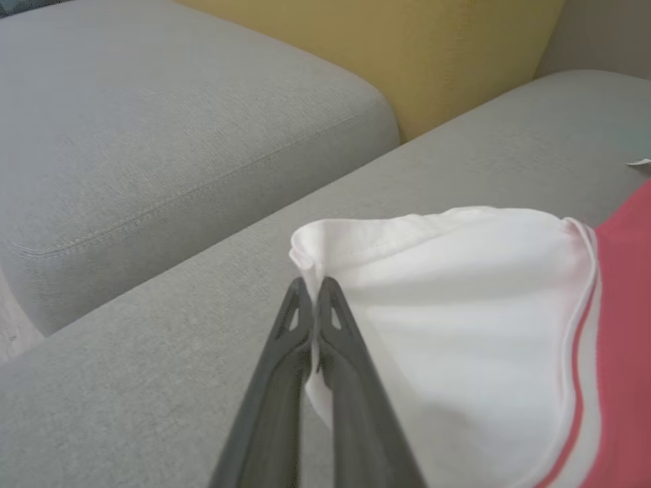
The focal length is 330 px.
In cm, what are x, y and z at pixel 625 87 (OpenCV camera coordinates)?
(40.6, -21.3, 45.0)

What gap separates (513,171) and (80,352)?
36.1 cm

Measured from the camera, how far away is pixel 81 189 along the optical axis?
33.4 centimetres

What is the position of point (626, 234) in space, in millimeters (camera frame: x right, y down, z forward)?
(207, -6, 228)

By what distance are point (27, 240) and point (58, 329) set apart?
0.312 feet

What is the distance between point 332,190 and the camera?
0.31 metres

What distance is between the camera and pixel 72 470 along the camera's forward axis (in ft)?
0.48

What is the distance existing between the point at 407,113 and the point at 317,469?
0.55 m

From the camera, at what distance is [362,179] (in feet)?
1.05

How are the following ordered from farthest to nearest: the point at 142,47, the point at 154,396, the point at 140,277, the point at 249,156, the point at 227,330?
the point at 142,47, the point at 249,156, the point at 140,277, the point at 227,330, the point at 154,396

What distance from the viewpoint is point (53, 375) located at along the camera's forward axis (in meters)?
0.19

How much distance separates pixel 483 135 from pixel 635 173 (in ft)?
0.44

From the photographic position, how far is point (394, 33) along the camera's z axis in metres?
0.51

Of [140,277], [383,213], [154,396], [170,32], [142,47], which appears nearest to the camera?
[154,396]

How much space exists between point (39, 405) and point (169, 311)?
8.5 cm

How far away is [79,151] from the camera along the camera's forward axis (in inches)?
14.47

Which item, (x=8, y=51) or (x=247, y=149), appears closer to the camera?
(x=247, y=149)

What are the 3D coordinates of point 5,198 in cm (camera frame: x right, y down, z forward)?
(-34.9, -5.0, 34.0)

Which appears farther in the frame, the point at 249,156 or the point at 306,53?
the point at 306,53

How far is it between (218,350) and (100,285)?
0.700 ft

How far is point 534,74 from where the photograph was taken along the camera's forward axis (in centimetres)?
63.3

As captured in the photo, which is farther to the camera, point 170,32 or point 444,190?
point 170,32

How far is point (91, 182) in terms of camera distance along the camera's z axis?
33.9 centimetres
